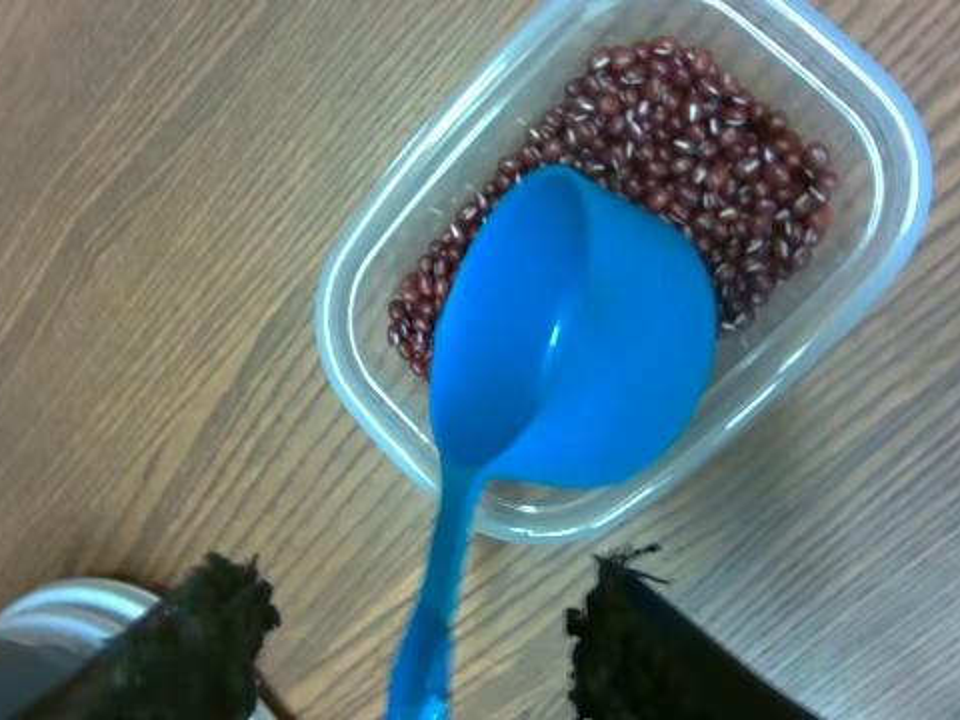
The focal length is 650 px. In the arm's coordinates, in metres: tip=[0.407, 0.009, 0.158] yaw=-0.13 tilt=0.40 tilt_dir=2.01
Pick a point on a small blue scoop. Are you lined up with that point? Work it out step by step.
Small blue scoop: at (623, 367)
Spot straight below the gripper: (485, 483)
Error right in the image: about 0.031 m
Error up in the image: about 0.027 m
Image right, in the arm's axes = (cos(yaw), sin(yaw)) = (cos(-0.13), sin(-0.13)) = (0.992, -0.130)
Image up, in the arm's axes = (-sin(yaw), cos(yaw)) = (0.130, 0.992)
Move = error right * image right + error up * image up = 0.031 * (0.992, -0.130) + 0.027 * (0.130, 0.992) = (0.034, 0.023) m
New position = tip + move = (0.407, 0.009) + (0.034, 0.023) = (0.441, 0.032) m
Distance to move = sqrt(0.034^2 + 0.023^2) = 0.041 m
Lined up (within 0.02 m)? 0.041 >= 0.02, so no
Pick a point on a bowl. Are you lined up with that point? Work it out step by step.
Bowl: at (791, 57)
Spot straight below the gripper: (485, 483)
Error right in the image: about 0.071 m
Error up in the image: about 0.105 m
Image right, in the arm's axes = (cos(yaw), sin(yaw)) = (cos(-0.13), sin(-0.13)) = (0.992, -0.130)
Image up, in the arm's axes = (-sin(yaw), cos(yaw)) = (0.130, 0.992)
Move = error right * image right + error up * image up = 0.071 * (0.992, -0.130) + 0.105 * (0.130, 0.992) = (0.084, 0.095) m
New position = tip + move = (0.407, 0.009) + (0.084, 0.095) = (0.491, 0.104) m
Distance to move = sqrt(0.084^2 + 0.095^2) = 0.127 m
Lined up (within 0.02 m)? 0.127 >= 0.02, so no
